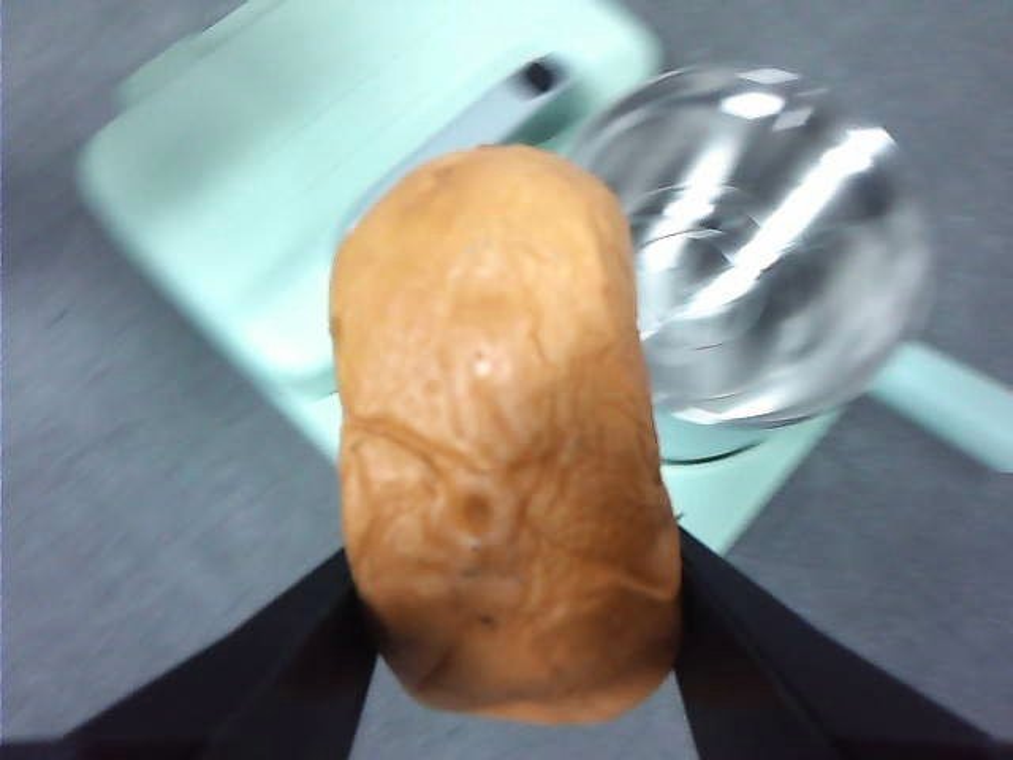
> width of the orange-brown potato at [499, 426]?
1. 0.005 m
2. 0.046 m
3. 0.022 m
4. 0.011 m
2.
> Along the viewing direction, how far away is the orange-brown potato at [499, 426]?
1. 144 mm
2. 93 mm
2.
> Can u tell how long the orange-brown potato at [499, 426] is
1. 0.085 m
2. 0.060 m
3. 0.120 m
1.
